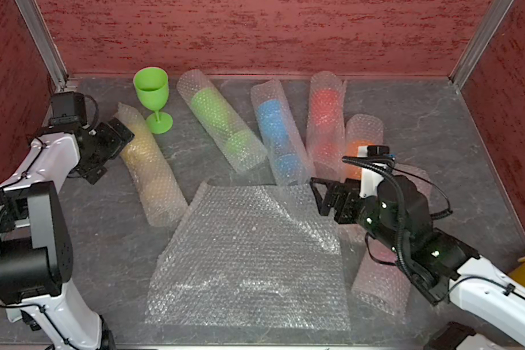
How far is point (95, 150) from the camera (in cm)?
81.0
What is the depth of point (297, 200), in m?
0.93
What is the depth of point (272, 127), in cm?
101.9
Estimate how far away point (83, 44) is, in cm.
117.8
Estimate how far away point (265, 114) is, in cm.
105.1
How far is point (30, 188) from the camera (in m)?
0.51
